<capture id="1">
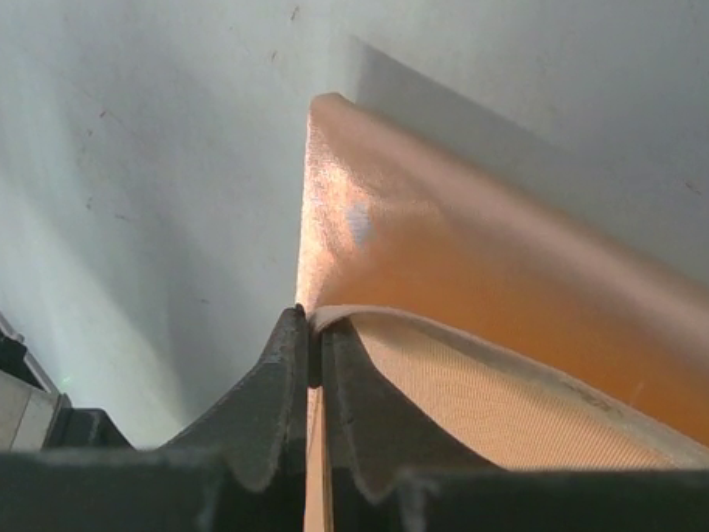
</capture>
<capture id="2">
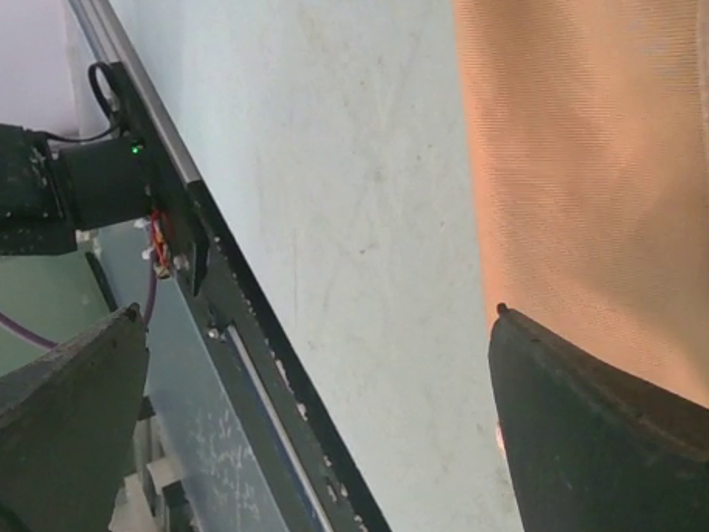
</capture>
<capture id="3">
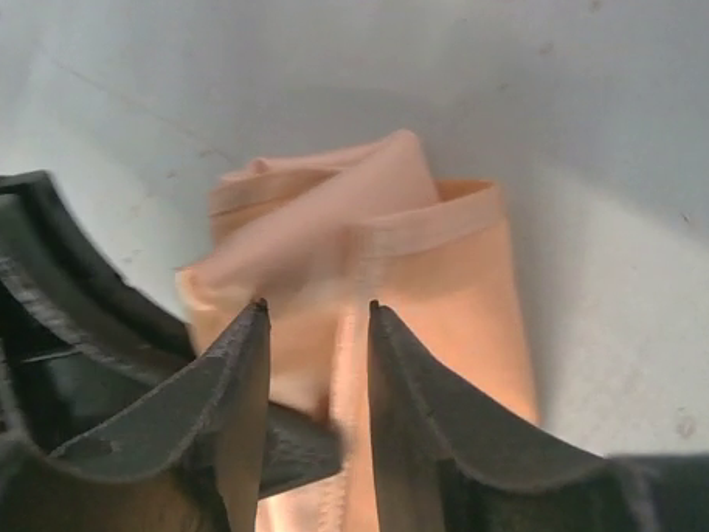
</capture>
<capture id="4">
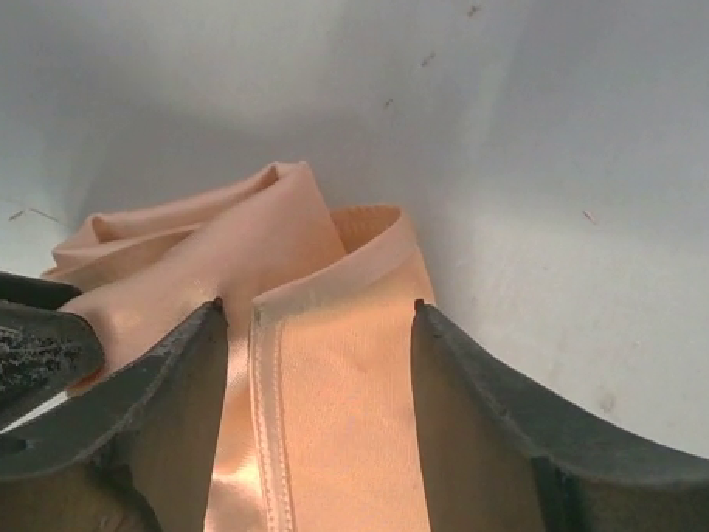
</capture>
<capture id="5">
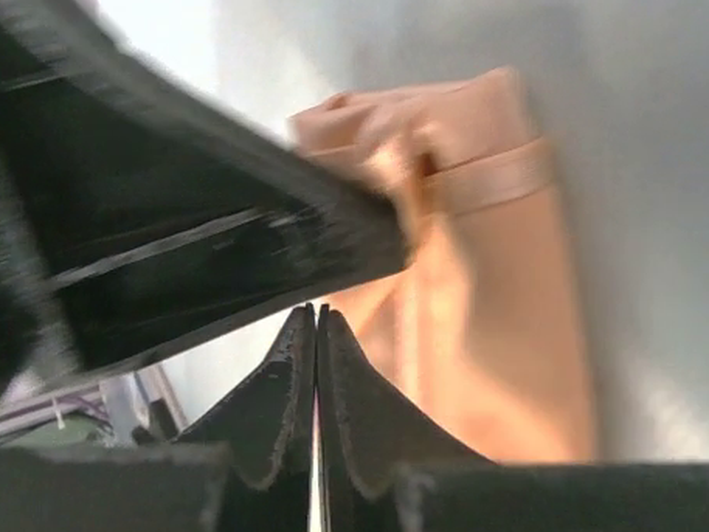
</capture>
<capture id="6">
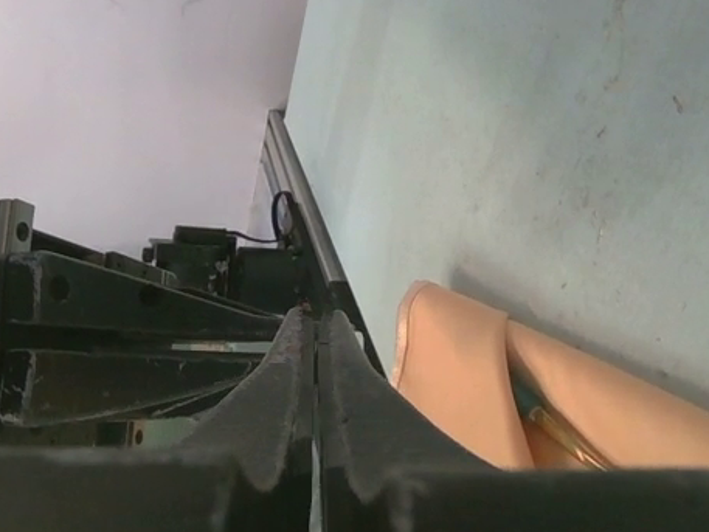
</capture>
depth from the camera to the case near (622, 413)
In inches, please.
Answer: ~8.9 inches.
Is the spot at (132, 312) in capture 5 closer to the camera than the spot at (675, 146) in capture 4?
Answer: Yes.
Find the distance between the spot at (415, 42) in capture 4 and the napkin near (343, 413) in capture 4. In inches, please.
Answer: ~3.8 inches.
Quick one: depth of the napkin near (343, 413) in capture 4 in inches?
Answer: ~6.9 inches.
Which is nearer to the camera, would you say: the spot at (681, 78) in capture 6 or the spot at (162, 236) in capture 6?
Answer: The spot at (681, 78) in capture 6.
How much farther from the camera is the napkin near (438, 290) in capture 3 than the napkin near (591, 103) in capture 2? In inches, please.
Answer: 1.0 inches.
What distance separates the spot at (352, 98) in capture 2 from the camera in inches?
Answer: ~9.2 inches.
